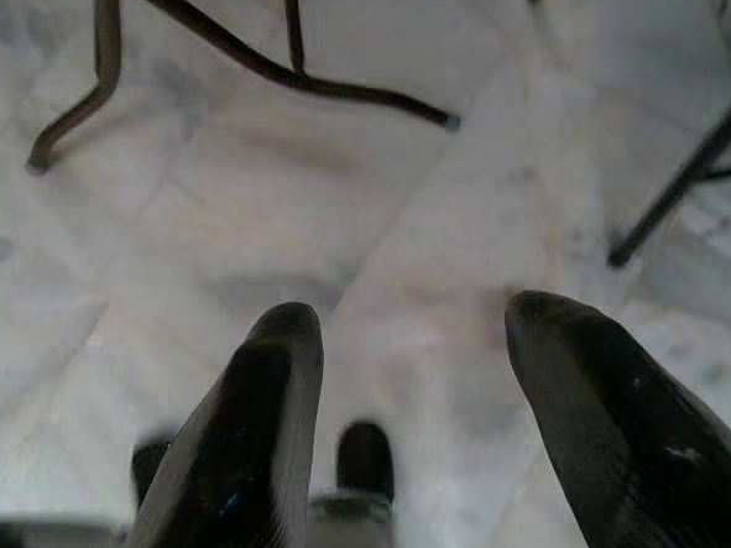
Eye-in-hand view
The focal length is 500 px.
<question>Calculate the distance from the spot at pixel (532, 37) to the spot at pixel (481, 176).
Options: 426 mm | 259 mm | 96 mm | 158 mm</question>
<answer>259 mm</answer>
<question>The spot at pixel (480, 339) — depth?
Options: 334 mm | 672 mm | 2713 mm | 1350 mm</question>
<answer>672 mm</answer>
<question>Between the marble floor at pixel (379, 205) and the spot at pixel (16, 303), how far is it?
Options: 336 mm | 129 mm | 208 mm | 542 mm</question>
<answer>542 mm</answer>
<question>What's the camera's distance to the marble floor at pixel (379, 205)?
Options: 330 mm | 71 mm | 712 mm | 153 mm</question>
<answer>712 mm</answer>
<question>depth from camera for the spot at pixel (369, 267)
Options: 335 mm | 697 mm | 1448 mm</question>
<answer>697 mm</answer>
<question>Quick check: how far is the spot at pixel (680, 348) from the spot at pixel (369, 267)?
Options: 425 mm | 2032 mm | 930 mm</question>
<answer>425 mm</answer>
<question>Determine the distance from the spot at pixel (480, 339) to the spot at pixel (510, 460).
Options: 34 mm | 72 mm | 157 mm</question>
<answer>157 mm</answer>
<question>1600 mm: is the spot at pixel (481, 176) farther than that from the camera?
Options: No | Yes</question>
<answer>No</answer>
